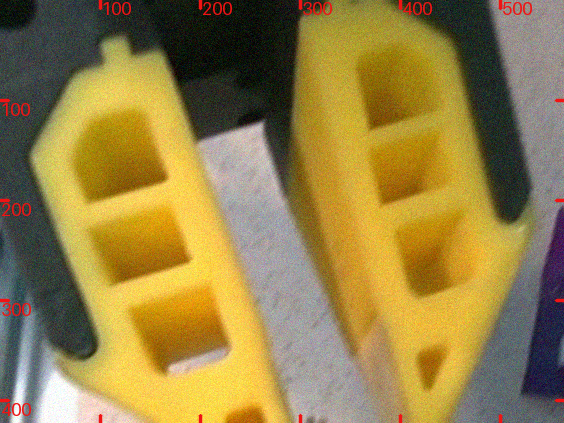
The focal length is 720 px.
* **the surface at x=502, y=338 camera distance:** 42.0 cm
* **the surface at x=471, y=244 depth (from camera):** 9.9 cm
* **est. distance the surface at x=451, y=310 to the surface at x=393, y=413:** 1.8 cm
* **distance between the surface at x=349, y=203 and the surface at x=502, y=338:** 35.7 cm
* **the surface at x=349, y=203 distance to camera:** 9.5 cm
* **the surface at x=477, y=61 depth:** 9.9 cm
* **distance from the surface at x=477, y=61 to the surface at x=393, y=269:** 3.1 cm
